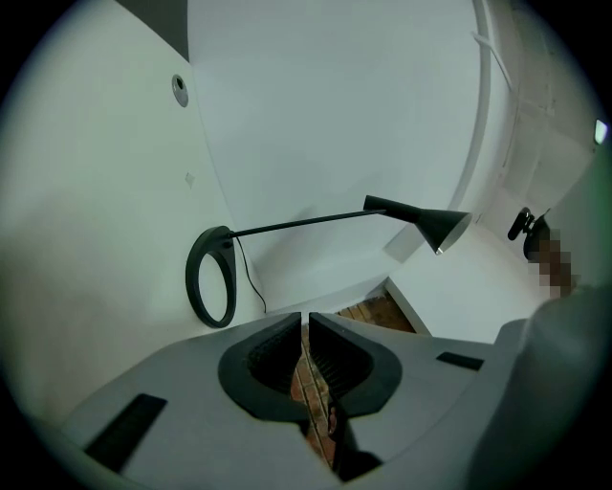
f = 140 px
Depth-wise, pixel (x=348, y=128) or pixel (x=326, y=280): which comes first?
pixel (x=348, y=128)
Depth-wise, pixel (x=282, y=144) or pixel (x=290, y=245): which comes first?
pixel (x=282, y=144)
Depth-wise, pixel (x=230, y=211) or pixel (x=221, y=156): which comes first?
pixel (x=221, y=156)
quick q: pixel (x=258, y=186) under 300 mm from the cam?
no
